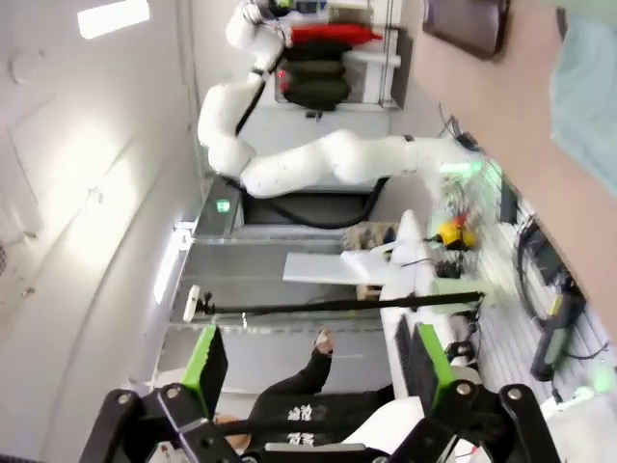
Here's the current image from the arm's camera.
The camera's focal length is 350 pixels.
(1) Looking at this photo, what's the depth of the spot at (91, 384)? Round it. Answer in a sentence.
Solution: Measured from the camera, the spot at (91, 384) is 1.8 meters away.
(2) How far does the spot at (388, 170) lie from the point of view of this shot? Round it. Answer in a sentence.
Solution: From the lens, the spot at (388, 170) is about 0.9 meters away.
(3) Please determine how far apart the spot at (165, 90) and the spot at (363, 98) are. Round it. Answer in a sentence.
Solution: A straight line from the spot at (165, 90) to the spot at (363, 98) would be 2.3 meters long.
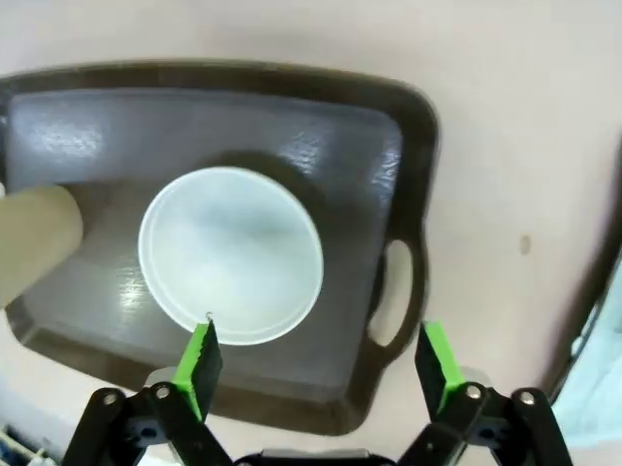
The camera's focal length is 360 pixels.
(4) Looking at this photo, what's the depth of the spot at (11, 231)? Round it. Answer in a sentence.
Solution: Measured from the camera, the spot at (11, 231) is 0.2 meters away.
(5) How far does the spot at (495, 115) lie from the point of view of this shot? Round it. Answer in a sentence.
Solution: From the lens, the spot at (495, 115) is about 0.2 meters away.
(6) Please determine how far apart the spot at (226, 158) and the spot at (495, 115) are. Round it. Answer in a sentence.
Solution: A straight line from the spot at (226, 158) to the spot at (495, 115) would be 0.2 meters long.
